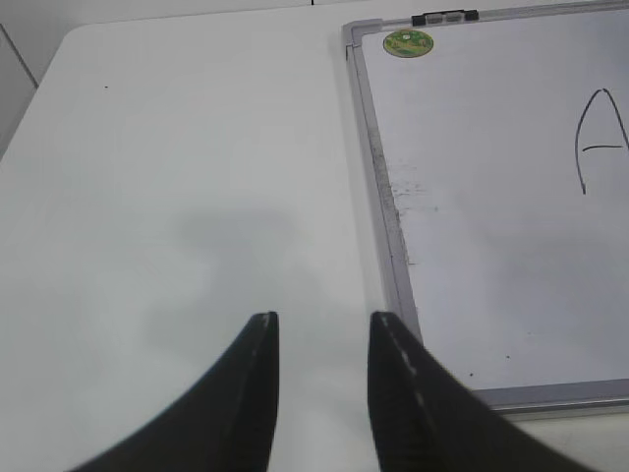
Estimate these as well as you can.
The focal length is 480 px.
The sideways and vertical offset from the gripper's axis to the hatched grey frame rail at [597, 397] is 167 mm to the right and 130 mm down.
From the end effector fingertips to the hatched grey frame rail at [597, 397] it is 252 mm.
